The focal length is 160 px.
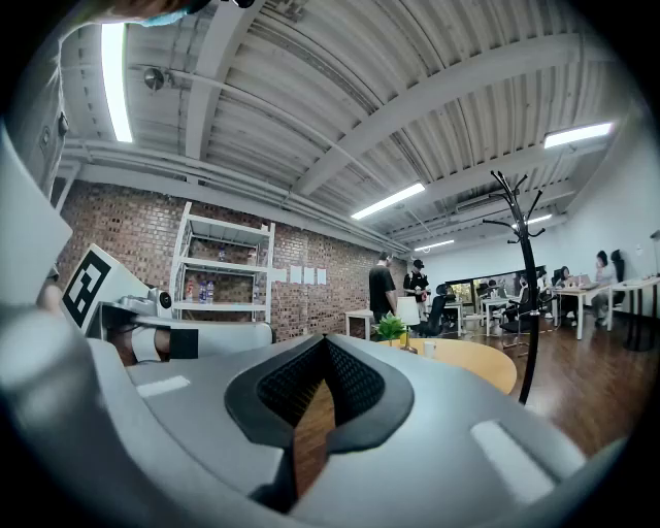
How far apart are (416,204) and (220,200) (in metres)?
3.311

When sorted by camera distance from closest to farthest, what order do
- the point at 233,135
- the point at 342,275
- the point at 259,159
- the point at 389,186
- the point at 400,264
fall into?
the point at 233,135
the point at 259,159
the point at 389,186
the point at 342,275
the point at 400,264

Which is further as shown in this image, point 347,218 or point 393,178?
point 347,218

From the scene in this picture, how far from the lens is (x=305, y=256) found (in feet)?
9.567

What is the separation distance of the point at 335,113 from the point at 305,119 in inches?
13.44

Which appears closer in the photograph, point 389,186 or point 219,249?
point 219,249

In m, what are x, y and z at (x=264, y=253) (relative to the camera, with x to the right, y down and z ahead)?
(-0.974, -0.113, 2.383)

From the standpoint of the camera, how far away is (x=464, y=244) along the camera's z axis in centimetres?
418.5

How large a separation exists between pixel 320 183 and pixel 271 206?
40.23 inches

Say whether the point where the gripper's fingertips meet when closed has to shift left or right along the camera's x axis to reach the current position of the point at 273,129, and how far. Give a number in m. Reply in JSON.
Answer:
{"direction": "left", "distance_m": 0.621}

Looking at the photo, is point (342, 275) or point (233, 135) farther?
point (342, 275)

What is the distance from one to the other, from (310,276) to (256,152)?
218.7 centimetres

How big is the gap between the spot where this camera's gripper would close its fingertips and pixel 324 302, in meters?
2.977

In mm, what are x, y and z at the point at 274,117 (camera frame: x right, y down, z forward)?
(-589, -1620, 1382)

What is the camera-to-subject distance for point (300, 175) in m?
2.351

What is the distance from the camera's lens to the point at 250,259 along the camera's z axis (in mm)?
2041

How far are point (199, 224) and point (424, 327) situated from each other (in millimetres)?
3510

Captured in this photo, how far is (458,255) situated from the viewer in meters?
4.491

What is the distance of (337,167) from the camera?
1.817 metres

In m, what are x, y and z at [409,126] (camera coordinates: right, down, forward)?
(0.981, -1.588, 1.419)

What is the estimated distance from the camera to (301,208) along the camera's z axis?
262.8 cm

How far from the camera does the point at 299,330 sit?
256.3 cm

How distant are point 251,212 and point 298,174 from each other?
97.5 cm

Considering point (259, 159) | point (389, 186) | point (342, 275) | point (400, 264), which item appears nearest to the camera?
point (259, 159)

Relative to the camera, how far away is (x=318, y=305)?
2888 millimetres

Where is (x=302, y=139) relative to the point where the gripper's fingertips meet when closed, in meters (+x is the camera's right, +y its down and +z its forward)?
(-0.292, -1.540, 1.566)

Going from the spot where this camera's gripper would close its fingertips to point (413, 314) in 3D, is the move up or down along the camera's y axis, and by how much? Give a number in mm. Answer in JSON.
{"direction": "down", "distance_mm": 282}
